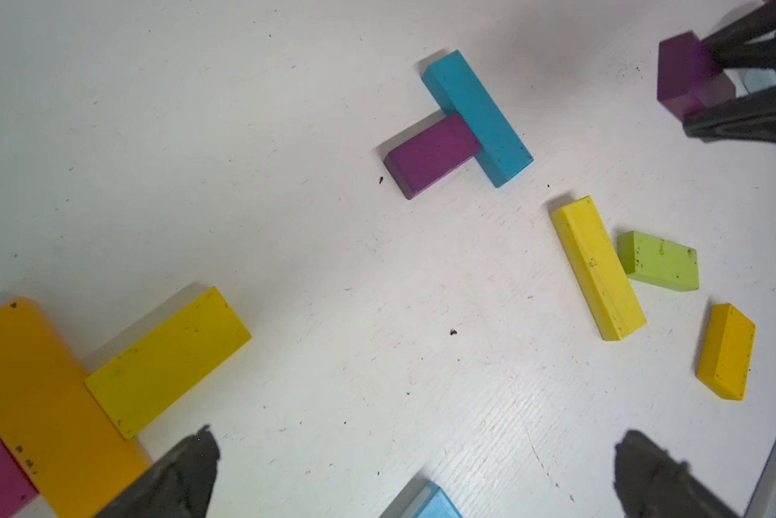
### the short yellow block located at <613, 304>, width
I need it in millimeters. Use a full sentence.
Edge to edge, the short yellow block located at <613, 304> spans 32 millimeters.

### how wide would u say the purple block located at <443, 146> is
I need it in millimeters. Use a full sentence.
Edge to edge, the purple block located at <443, 146> spans 29 millimeters.

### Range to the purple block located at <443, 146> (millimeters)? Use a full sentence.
The image puts the purple block located at <443, 146> at a depth of 260 millimeters.

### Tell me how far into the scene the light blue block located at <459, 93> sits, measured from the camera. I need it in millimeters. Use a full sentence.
The light blue block located at <459, 93> is at a depth of 275 millimeters.

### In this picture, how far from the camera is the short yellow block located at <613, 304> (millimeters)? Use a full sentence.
The short yellow block located at <613, 304> sits 272 millimeters from the camera.

